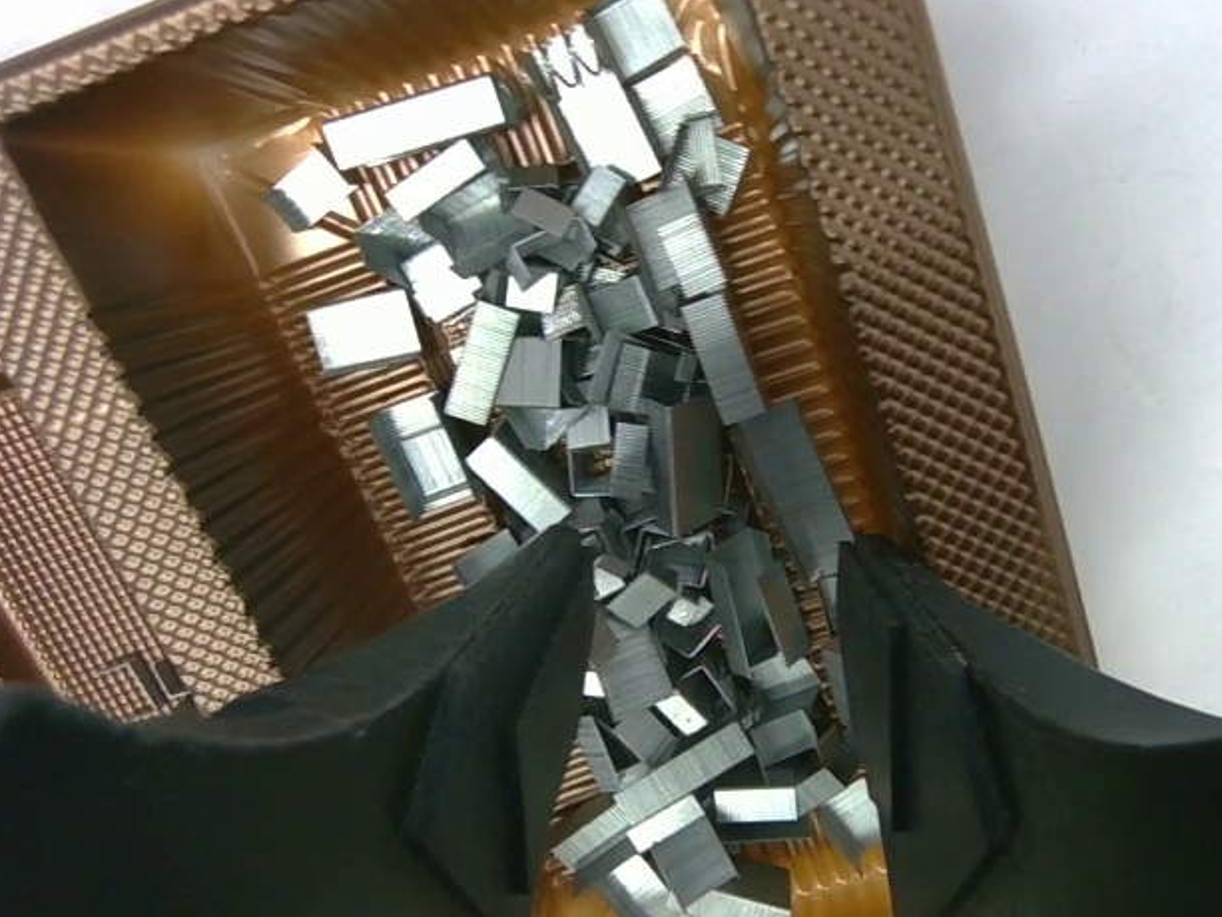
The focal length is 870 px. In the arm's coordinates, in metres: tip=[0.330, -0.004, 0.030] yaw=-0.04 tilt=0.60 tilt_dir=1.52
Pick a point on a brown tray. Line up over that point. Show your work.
Brown tray: pixel (142, 469)
Spot straight below the gripper: (714, 512)
Gap right in the image ~ -0.087 m
Gap up in the image ~ 0.019 m
Image right, in the arm's axes = (cos(yaw), sin(yaw)) = (cos(-0.04), sin(-0.04)) = (0.999, -0.040)
Image up, in the arm's axes = (-sin(yaw), cos(yaw)) = (0.040, 0.999)
Move = gap right * image right + gap up * image up = -0.087 * (0.999, -0.040) + 0.019 * (0.040, 0.999) = (-0.086, 0.022) m
Goal = tip + move = (0.330, -0.004) + (-0.086, 0.022) = (0.244, 0.018) m
Distance to move = sqrt((-0.086)**2 + 0.022**2) = 0.089 m
Lined up before the move (within 0.02 m)? 0.089 >= 0.02, so no
